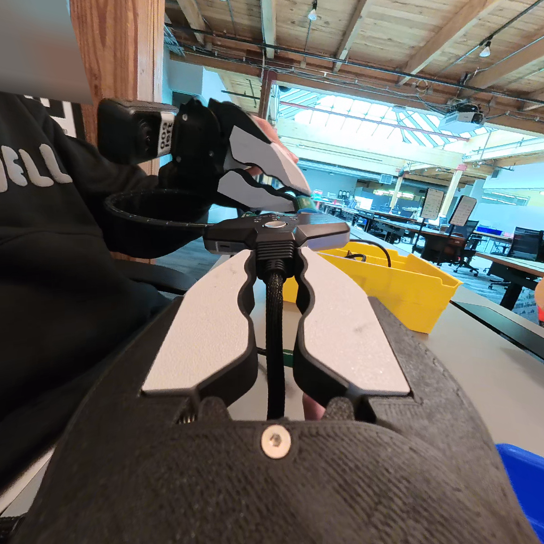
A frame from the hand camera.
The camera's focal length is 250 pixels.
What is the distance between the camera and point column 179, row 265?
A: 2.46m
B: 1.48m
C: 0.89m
A: 2.46m
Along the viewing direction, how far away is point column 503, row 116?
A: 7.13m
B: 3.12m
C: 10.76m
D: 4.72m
D: 4.72m
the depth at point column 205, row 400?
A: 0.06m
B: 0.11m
A: 0.06m
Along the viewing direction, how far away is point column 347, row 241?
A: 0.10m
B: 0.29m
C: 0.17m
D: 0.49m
C: 0.17m
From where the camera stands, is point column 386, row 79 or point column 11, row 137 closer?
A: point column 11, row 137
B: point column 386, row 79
A: point column 11, row 137
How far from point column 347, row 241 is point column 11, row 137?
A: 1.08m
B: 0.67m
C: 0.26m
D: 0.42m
D: 0.42m
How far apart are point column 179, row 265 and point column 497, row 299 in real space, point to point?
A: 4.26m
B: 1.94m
A: 4.26m
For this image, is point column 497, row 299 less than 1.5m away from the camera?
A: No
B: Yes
A: No
